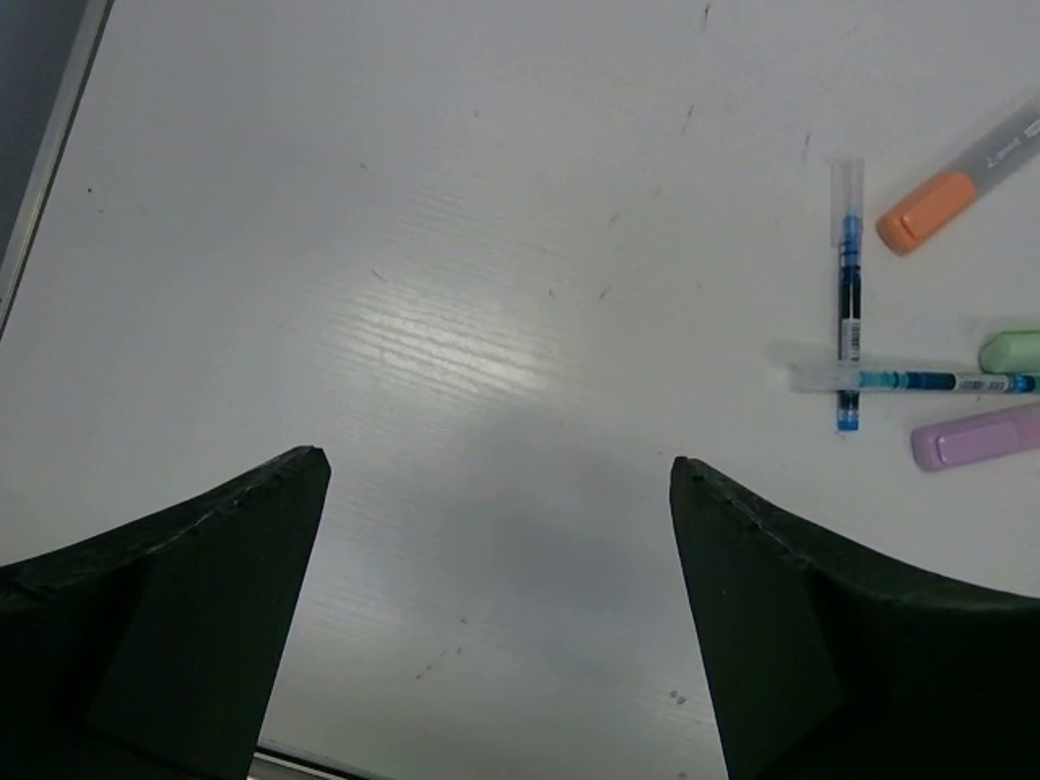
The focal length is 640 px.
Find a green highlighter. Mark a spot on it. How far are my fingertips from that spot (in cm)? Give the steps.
Where the fingertips would meet: pixel (493, 467), depth: about 14.9 cm
Green highlighter: pixel (1009, 353), depth: about 32.0 cm
Ahead = object depth - fingertip depth = 32.0 - 14.9 = 17.1 cm
Right of the fingertips: about 25.4 cm
Down from the fingertips: about -3.8 cm
Total distance = sqrt(ahead^2 + right^2 + down^2) = sqrt(17.1^2 + 25.4^2 + (-3.8)^2) = 30.9 cm
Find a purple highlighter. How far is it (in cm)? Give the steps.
Position in the image: (983, 437)
Opposite edges: (973, 416), (983, 460)
Span in the image = sqrt((983 - 973)^2 + (460 - 416)^2) = 45 px
Actual span: about 2.3 cm
Depth = focal length * actual span / span in the image = 640 * 2.3 / 45 = 32.7 cm
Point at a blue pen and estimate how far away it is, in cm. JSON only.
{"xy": [847, 171], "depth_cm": 33.2}
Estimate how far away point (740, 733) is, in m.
0.102
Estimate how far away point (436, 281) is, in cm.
32.8
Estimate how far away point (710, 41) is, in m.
0.333
